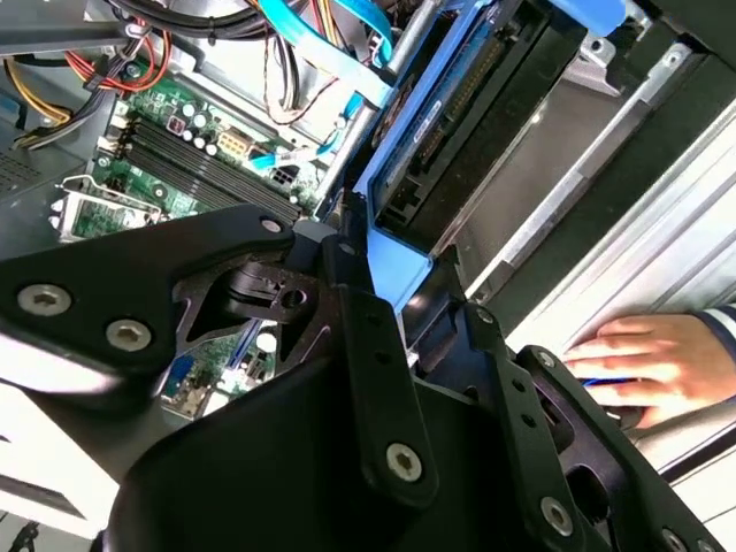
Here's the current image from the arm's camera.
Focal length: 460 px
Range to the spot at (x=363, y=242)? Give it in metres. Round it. Somewhere near 0.12 m.
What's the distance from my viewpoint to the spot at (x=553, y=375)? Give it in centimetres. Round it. Approximately 11 cm.
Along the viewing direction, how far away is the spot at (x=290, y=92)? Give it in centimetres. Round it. 29 cm from the camera.
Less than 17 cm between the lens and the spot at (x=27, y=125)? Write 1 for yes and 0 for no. 0
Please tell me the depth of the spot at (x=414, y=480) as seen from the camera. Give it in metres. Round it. Roughly 0.06 m.
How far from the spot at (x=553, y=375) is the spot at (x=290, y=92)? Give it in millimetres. About 249 mm, straight-line.
